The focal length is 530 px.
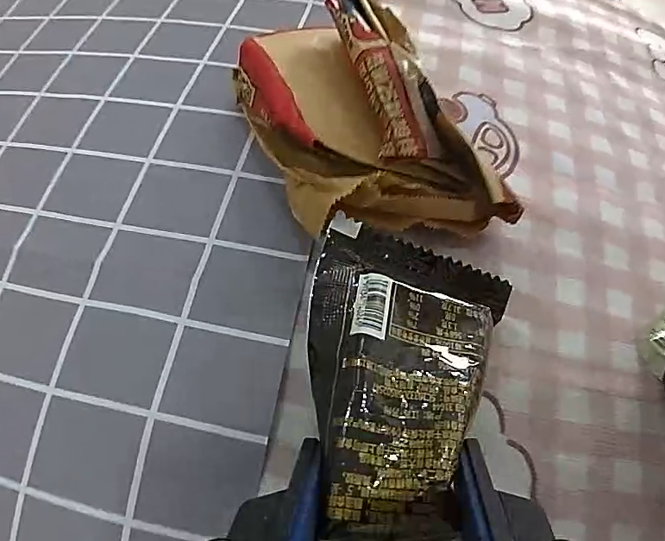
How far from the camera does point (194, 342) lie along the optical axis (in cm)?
17.1

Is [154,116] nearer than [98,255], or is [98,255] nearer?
[98,255]

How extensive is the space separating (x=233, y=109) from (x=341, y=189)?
0.092 m

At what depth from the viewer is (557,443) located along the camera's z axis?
0.541ft

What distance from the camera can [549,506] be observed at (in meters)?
0.153

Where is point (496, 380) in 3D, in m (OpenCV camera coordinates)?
(0.057, 0.038, 0.175)

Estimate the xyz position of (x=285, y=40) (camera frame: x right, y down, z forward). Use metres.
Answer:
(-0.020, -0.092, 0.199)

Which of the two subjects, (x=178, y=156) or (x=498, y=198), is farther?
(x=178, y=156)

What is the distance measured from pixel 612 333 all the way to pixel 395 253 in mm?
109

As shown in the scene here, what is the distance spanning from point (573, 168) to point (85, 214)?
217mm

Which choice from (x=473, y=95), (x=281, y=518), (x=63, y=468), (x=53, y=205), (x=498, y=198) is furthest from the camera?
(x=473, y=95)

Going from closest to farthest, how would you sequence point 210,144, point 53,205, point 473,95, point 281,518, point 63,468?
point 281,518
point 63,468
point 53,205
point 210,144
point 473,95

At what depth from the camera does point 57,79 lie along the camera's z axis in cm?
23.4

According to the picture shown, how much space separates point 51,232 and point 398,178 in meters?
0.133

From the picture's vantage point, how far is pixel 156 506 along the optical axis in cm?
14.3

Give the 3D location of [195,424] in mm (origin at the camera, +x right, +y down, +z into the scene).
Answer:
(-43, 47, 157)

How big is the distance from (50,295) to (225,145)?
0.093m

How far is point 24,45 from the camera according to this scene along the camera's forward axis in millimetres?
248

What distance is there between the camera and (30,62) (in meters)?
0.240

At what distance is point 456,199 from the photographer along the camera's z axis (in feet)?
0.574

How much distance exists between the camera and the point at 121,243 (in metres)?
0.188

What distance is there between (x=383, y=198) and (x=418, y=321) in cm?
5.4

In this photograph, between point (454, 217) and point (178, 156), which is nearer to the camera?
point (454, 217)
